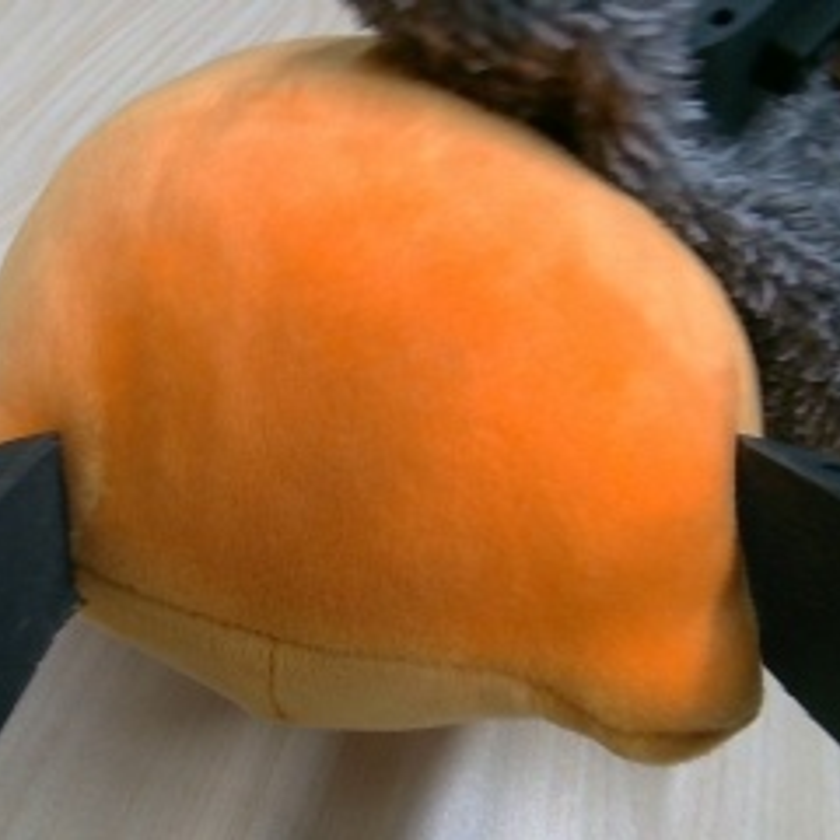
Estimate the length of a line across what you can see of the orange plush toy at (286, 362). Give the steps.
Physical size ≈ 9.4 cm
Edge pixels: (33, 219), (755, 627)
Size in pixels = sqrt((755 - 33)^2 + (627 - 219)^2) = 829 px
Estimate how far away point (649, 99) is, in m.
0.093
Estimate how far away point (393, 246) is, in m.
0.075
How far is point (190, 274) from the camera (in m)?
0.080
